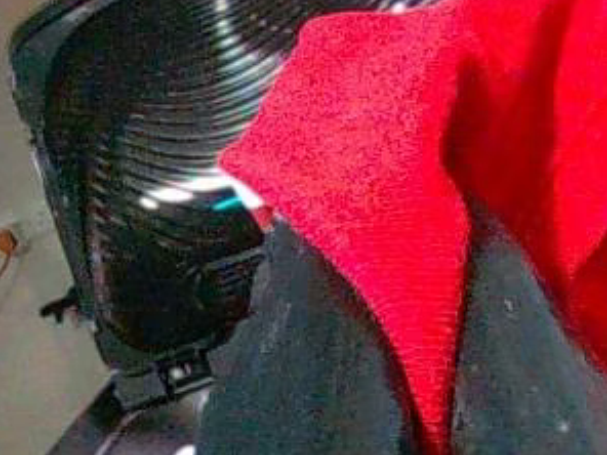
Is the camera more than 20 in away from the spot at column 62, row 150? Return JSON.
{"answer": true}
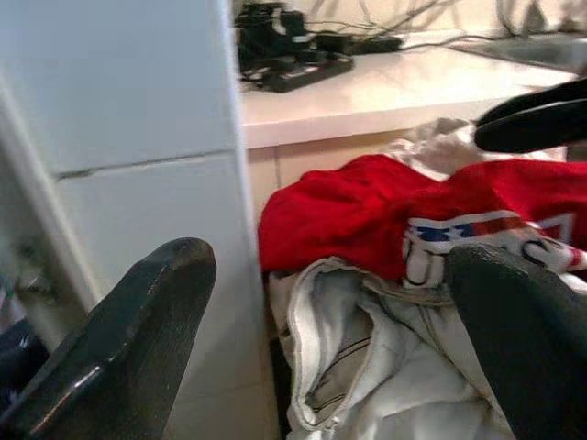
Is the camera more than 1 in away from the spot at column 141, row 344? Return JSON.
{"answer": true}
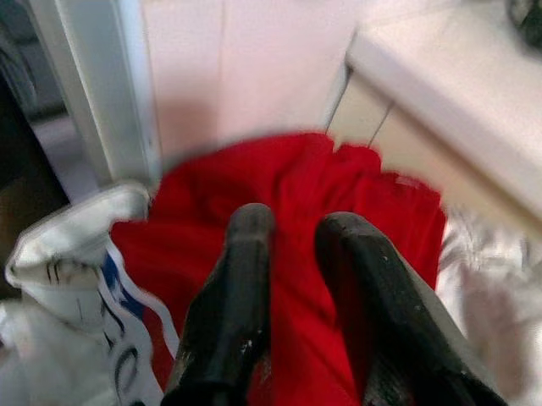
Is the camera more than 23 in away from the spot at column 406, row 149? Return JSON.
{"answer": false}
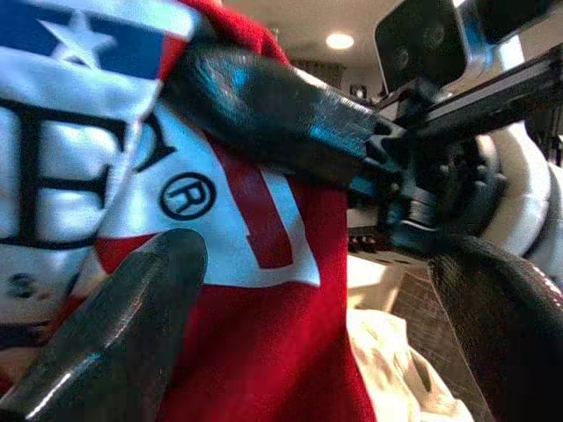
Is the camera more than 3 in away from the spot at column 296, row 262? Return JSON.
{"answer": true}
